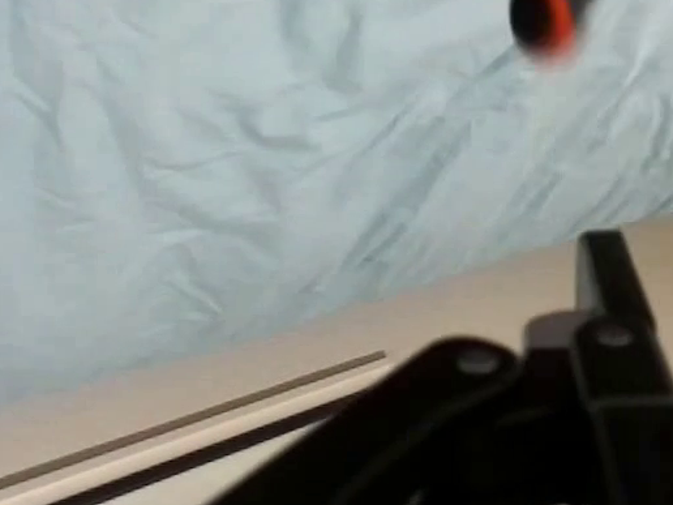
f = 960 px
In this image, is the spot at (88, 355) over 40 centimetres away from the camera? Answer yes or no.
yes
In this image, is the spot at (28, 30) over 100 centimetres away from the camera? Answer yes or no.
no
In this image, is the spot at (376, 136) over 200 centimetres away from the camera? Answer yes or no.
no
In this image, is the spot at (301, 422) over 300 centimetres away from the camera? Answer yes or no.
no
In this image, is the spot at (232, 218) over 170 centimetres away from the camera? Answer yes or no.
no
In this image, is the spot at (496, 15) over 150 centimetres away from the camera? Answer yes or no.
no
